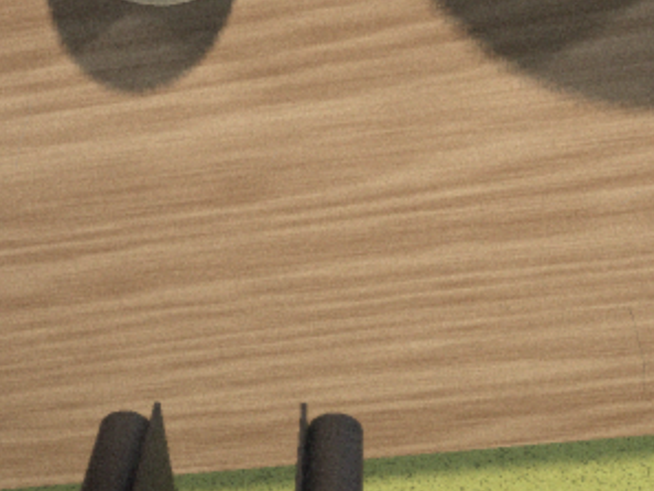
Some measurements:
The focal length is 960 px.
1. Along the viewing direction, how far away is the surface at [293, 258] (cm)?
36.6
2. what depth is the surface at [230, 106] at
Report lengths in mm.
327
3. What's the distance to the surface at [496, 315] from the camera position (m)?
0.382
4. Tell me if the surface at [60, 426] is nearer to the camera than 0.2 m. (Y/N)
N
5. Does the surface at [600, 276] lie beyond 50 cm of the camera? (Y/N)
N
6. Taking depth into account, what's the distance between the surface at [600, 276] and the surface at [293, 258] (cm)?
11.7
